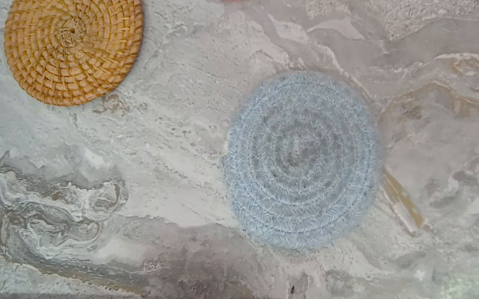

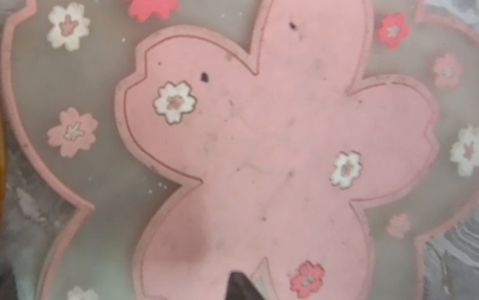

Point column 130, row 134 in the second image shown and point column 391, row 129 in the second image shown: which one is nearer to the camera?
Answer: point column 130, row 134 in the second image shown
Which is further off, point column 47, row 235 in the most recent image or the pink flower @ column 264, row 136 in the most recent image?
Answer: the pink flower @ column 264, row 136 in the most recent image
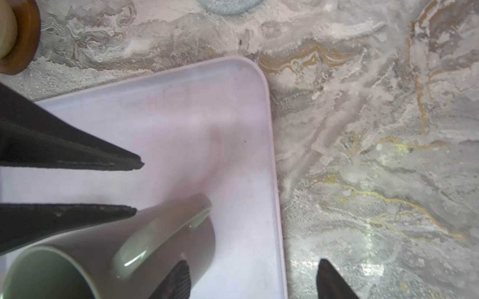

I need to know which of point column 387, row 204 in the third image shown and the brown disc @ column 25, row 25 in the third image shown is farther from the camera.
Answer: the brown disc @ column 25, row 25 in the third image shown
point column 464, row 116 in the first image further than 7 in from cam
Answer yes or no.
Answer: yes
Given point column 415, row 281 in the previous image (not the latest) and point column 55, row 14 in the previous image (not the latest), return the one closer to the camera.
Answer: point column 55, row 14 in the previous image (not the latest)
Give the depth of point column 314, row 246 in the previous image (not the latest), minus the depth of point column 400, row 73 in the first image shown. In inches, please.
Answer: -4.4 in
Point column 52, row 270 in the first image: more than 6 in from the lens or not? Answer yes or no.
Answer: yes
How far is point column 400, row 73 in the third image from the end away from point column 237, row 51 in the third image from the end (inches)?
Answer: approximately 4.4 in
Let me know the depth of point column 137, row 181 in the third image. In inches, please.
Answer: approximately 9.5 in
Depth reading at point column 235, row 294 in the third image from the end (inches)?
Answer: approximately 9.6 in
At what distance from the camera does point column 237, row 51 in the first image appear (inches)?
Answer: approximately 10.9 in
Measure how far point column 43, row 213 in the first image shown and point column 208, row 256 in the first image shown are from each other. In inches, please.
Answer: approximately 4.8 in
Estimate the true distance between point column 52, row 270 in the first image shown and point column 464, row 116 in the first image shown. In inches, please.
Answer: approximately 11.5 in
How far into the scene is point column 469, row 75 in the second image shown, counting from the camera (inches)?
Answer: approximately 5.9 in
